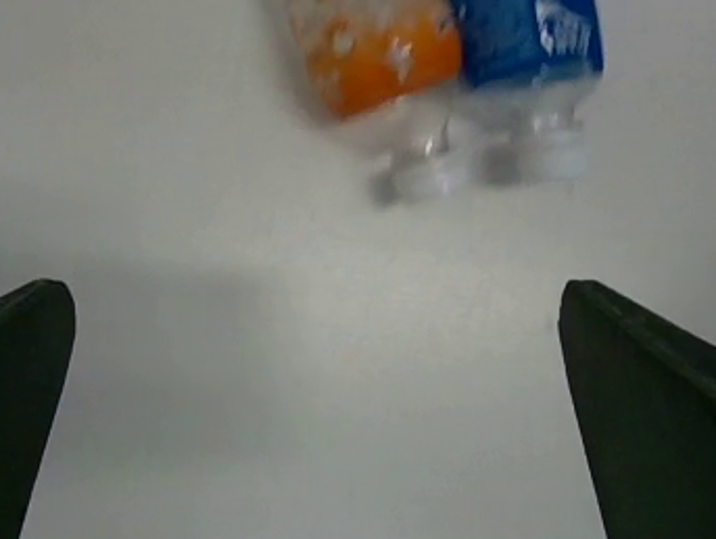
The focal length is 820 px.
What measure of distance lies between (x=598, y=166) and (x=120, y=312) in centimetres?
22.6

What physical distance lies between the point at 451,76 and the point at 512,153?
5.1 cm

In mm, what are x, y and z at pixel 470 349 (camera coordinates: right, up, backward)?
(50, -35, -368)

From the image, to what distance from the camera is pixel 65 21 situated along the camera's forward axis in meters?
0.33

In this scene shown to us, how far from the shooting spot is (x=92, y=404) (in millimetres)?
332

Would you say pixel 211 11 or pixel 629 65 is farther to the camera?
pixel 629 65

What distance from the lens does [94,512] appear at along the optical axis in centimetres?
33.2

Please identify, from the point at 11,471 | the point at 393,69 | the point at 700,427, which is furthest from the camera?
the point at 393,69

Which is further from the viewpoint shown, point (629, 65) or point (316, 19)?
point (629, 65)

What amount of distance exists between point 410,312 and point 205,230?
96 millimetres

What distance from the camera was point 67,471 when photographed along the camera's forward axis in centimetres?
33.0

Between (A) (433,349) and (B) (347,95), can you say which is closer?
(B) (347,95)

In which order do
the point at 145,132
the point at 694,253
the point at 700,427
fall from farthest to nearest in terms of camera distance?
the point at 694,253, the point at 145,132, the point at 700,427

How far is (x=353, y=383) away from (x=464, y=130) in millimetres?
121

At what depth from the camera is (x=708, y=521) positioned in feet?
0.30

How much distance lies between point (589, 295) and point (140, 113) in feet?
0.81

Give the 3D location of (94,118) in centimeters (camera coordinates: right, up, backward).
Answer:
(-10.9, 6.3, -33.2)

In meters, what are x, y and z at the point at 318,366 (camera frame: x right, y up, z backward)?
(-0.017, -0.041, -0.353)

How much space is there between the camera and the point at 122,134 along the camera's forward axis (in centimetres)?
33.4

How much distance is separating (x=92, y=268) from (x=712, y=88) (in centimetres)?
30.4

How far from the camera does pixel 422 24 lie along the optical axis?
31.1cm

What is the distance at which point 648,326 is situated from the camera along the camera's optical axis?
117 mm

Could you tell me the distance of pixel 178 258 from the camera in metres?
0.34
